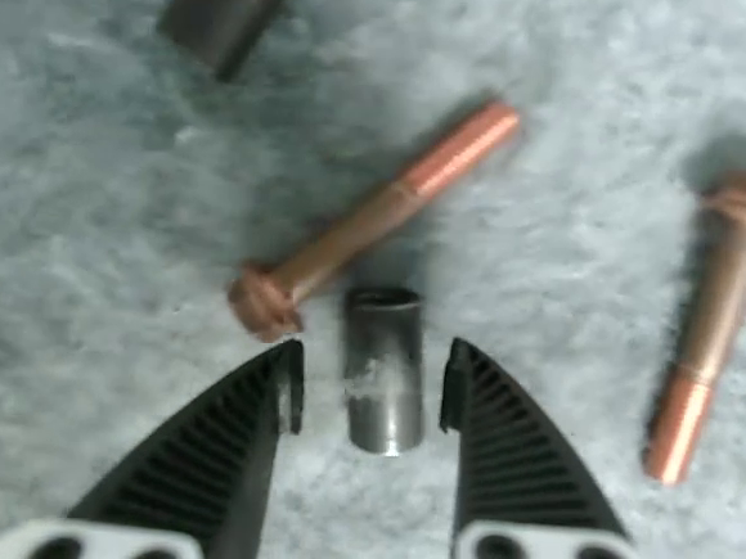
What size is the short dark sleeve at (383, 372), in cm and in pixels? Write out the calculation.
Actual span ≈ 3.7 cm
Edge pixels: (382, 287), (384, 455)
Span in the image = sqrt((384 - 382)^2 + (455 - 287)^2) = 168 px
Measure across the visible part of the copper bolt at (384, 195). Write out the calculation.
Actual span ≈ 7.0 cm
Edge pixels: (243, 323), (479, 109)
Span in the image = sqrt((479 - 243)^2 + (323 - 109)^2) = 319 px
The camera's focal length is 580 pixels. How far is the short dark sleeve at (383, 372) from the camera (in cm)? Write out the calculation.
Distance from the camera = focal length * actual span / span in the image = 580 * 3.7 / 168 = 12.8 cm
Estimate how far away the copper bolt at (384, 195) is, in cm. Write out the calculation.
Distance from the camera = focal length * actual span / span in the image = 580 * 7.0 / 319 = 12.7 cm
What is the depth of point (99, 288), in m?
0.14
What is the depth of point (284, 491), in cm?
14.2
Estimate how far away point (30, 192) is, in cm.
13.1
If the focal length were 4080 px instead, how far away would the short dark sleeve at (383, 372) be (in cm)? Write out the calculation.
Distance from the camera = focal length * actual span / span in the image = 4080 * 3.7 / 168 = 89.9 cm
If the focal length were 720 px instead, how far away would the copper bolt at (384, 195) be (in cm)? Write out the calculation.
Distance from the camera = focal length * actual span / span in the image = 720 * 7.0 / 319 = 15.8 cm
